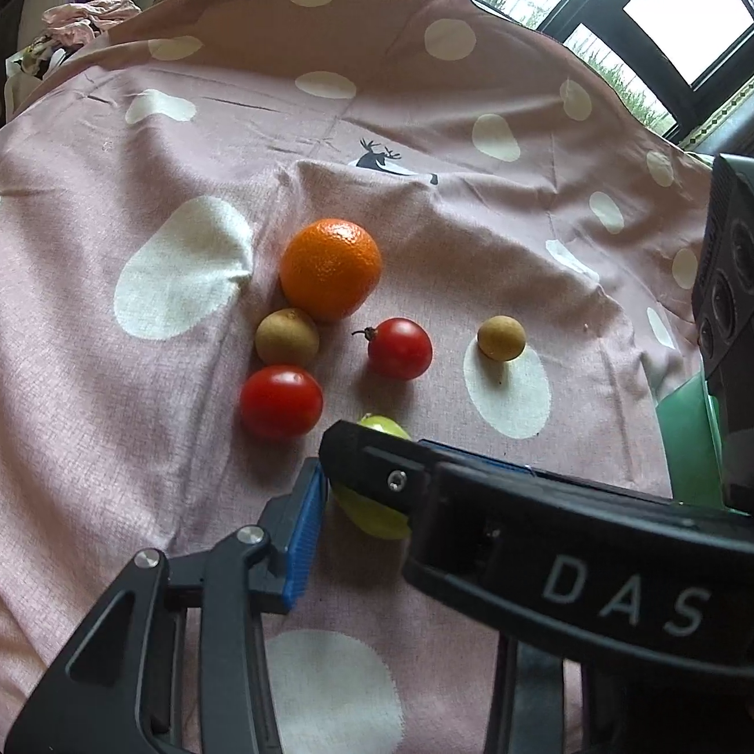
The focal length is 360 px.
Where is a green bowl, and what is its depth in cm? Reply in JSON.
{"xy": [689, 425], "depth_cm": 18.4}
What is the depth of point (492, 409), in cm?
18.6
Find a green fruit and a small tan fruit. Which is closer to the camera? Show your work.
Green fruit: pixel (376, 519), depth: about 10.6 cm
Small tan fruit: pixel (286, 336), depth: about 13.0 cm
Depths: 10.6 < 13.0
Closer: green fruit
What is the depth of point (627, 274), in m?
0.378
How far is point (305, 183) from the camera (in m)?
0.170
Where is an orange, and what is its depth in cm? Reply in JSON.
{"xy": [331, 265], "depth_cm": 13.5}
